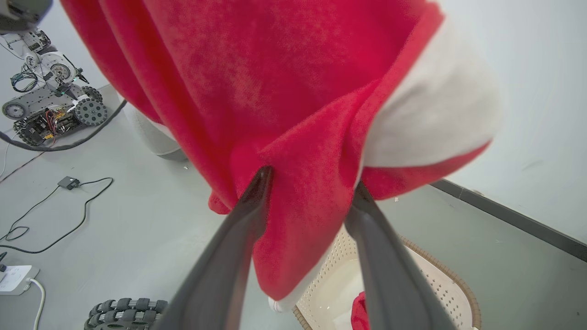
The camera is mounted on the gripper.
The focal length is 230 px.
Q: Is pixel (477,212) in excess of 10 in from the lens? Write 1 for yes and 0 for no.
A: 1
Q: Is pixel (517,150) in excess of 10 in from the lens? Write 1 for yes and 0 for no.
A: 1
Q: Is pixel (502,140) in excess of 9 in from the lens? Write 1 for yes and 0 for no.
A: 1
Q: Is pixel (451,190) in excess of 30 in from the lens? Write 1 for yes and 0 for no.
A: 0
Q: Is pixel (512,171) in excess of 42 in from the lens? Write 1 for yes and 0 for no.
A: 0
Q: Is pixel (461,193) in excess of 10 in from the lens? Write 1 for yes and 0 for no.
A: 1
